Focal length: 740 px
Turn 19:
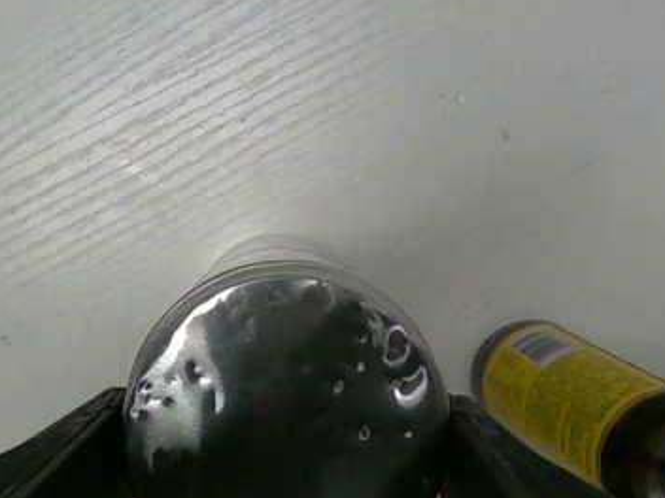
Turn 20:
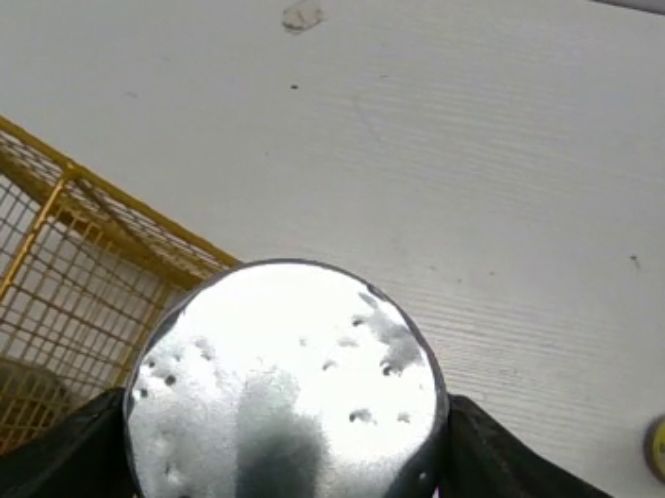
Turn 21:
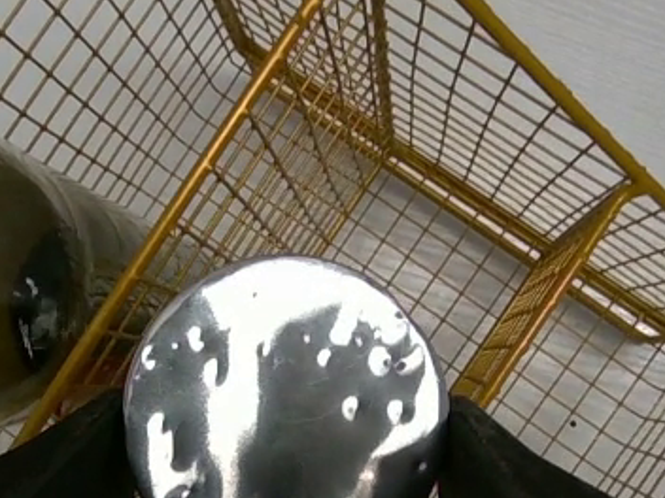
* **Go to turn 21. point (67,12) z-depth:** 14.5 inches.
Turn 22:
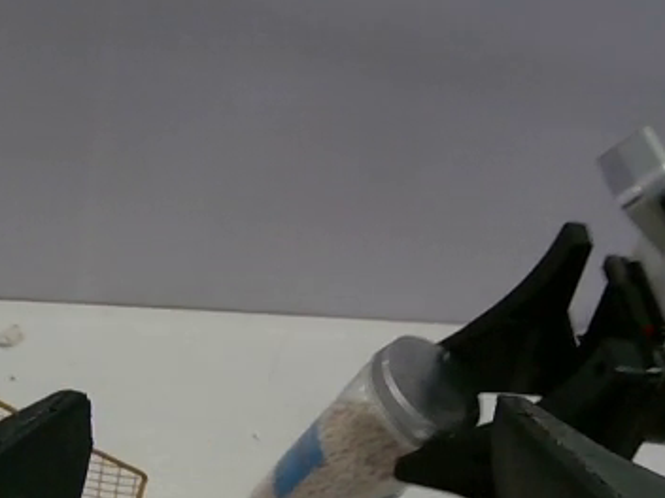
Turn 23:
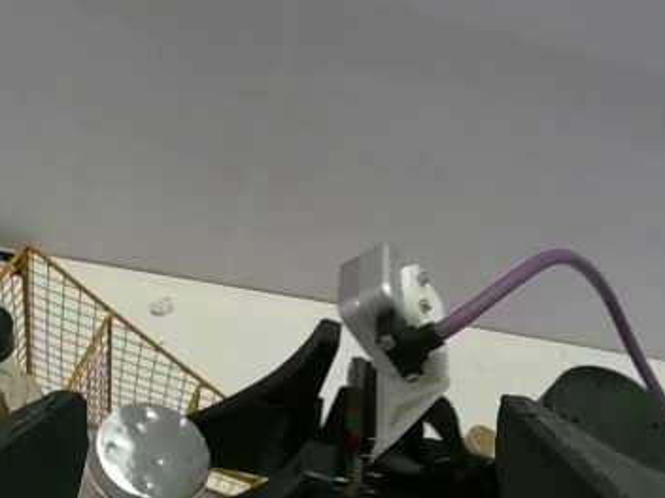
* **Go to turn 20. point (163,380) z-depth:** 4.9 inches.
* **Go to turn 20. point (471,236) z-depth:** 18.5 inches.
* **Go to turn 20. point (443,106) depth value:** 19.4 inches.
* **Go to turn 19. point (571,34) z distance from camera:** 11.2 inches.
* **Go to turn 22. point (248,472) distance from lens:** 27.6 inches.
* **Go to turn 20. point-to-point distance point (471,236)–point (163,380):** 14.4 inches.
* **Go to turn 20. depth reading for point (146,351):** 5.0 inches.
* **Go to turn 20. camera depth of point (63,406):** 15.5 inches.
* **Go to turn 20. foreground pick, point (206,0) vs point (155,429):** Point (155,429).
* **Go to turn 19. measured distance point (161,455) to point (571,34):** 9.1 inches.
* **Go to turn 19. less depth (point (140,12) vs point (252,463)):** Point (252,463).
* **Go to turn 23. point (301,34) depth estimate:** 26.5 inches.
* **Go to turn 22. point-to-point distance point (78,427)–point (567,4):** 24.7 inches.
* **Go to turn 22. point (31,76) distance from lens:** 23.9 inches.
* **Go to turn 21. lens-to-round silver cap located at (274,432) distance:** 4.8 inches.
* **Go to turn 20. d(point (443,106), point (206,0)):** 6.8 inches.
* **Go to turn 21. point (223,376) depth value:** 4.8 inches.
